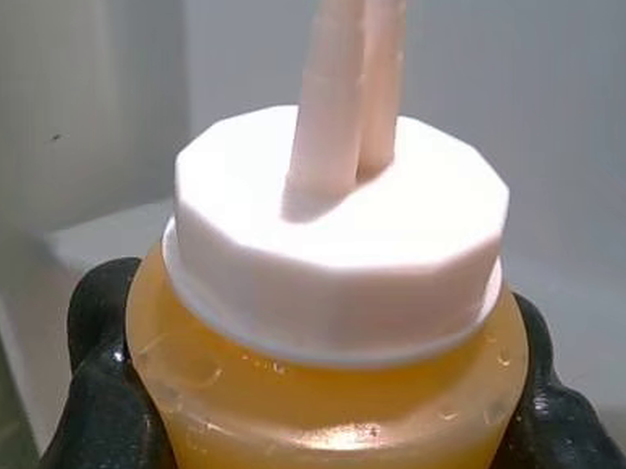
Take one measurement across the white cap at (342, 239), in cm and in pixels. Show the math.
True size ≈ 3.2 cm
Edges: (170, 223), (498, 255)
Apparent size = √((498 - 170)² + (255 - 223)²) = 330 px
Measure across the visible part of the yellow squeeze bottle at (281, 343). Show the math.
True size ≈ 4.2 cm
Edges: (134, 362), (518, 314)
Apparent size = √((518 - 134)² + (362 - 314)²) = 387 px
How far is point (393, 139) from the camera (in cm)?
6.3
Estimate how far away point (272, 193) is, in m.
0.061
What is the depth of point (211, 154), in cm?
6.6
